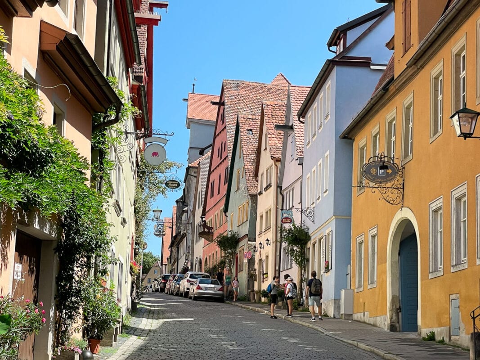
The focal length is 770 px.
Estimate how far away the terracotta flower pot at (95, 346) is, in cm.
1421.1
